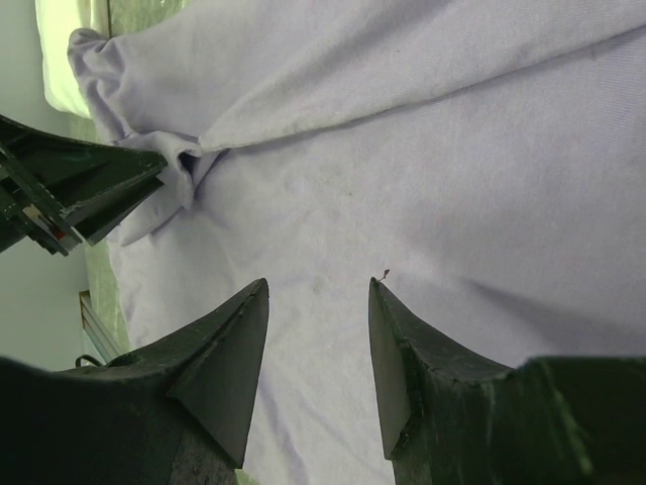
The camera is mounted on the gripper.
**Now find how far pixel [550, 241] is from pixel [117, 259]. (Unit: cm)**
45.4

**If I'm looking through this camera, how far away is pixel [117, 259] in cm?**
45.5

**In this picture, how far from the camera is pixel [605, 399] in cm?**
3.2

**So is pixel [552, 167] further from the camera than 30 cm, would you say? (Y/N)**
N.

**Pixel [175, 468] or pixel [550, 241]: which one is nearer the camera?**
pixel [175, 468]

